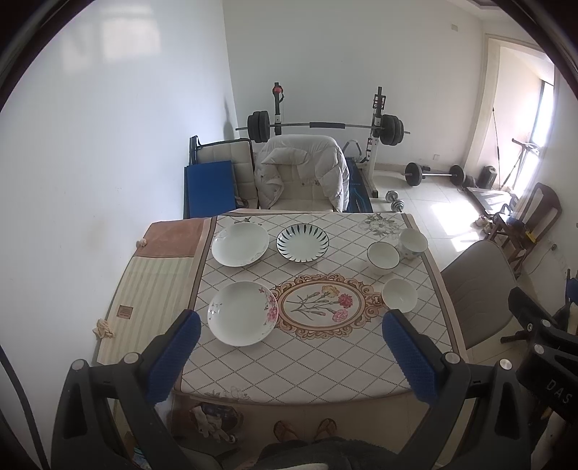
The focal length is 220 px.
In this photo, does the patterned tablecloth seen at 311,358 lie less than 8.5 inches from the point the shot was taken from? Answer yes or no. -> no
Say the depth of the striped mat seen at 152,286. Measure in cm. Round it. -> 68 centimetres
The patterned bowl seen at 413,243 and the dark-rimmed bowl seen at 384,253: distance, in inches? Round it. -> 5 inches
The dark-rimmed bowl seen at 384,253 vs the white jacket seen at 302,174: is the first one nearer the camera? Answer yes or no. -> yes
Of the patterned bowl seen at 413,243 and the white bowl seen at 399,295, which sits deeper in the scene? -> the patterned bowl
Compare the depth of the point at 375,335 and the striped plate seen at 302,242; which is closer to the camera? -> the point at 375,335
